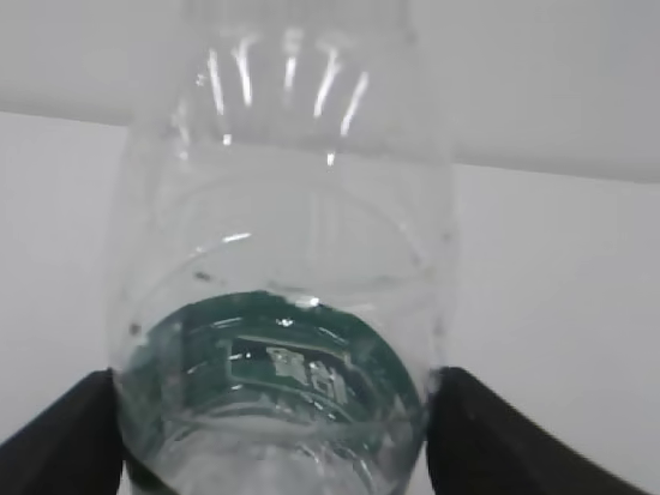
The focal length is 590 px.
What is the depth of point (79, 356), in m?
0.230
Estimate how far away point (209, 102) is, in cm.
40.6
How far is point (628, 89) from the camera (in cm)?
36.6
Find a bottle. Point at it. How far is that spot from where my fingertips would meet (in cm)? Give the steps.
Where the fingertips would meet: pixel (273, 389), depth: about 12.1 cm
Bottle: pixel (291, 146), depth: about 40.1 cm
Ahead = object depth - fingertip depth = 40.1 - 12.1 = 28.0 cm
Right of the fingertips: about 0.9 cm
Down from the fingertips: about -10.7 cm
Straight-line distance = sqrt(ahead^2 + right^2 + down^2) = sqrt(28.0^2 + 0.9^2 + (-10.7)^2) = 30.0 cm
